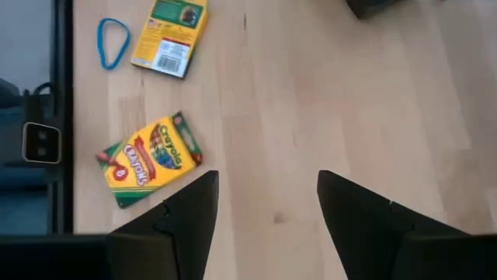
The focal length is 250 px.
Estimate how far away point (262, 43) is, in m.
0.320
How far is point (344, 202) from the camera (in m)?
0.082
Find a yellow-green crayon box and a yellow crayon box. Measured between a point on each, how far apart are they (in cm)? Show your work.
Yellow-green crayon box: pixel (173, 28), depth ~ 31.7 cm
Yellow crayon box: pixel (158, 155), depth ~ 29.2 cm
Gap in the image plane ~ 15.8 cm
Depth gap = 31.7 - 29.2 = 2.5 cm
Total distance = sqrt(gap in the image plane**2 + depth gap**2) = sqrt(15.8**2 + 2.5**2) = 16.0 cm
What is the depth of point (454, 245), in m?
0.045
